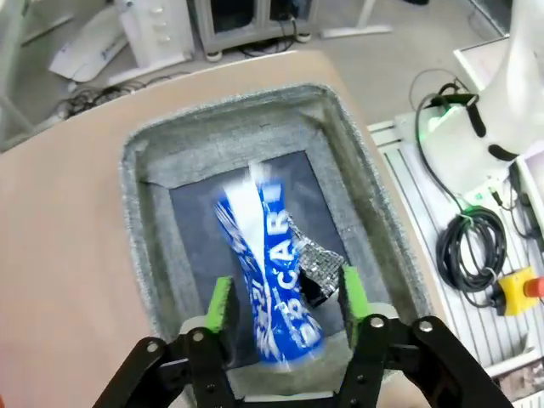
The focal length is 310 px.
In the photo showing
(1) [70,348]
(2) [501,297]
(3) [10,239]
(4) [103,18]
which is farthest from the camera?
(4) [103,18]

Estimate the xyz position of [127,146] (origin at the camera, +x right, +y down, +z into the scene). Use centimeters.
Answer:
(-13.7, -5.9, 26.4)

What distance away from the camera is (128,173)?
10.19 inches

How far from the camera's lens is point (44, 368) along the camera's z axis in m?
0.259

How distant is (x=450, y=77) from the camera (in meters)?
1.554

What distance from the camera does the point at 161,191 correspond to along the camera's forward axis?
31.9cm

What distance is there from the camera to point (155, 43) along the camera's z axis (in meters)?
1.274

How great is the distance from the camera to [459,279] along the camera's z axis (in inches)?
17.04

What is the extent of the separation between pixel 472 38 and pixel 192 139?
2444 mm

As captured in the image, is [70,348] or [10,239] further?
[10,239]

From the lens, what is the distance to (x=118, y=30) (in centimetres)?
141.4

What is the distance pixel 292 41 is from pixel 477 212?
1429mm

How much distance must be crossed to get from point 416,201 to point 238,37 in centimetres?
125.9

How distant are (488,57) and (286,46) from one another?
118.0 cm

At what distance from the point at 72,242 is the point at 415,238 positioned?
404mm

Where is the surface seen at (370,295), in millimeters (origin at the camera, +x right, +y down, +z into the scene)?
(102, 90, 303)

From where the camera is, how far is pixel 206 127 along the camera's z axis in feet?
1.002

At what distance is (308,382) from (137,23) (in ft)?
4.717

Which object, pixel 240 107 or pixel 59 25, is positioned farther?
pixel 59 25

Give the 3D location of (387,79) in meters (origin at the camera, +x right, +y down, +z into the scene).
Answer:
(0.622, -0.704, 1.497)

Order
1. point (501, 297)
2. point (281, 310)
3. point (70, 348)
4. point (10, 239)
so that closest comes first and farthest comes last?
point (281, 310), point (70, 348), point (10, 239), point (501, 297)

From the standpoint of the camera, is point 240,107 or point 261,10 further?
point 261,10

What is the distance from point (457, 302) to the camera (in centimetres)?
44.6
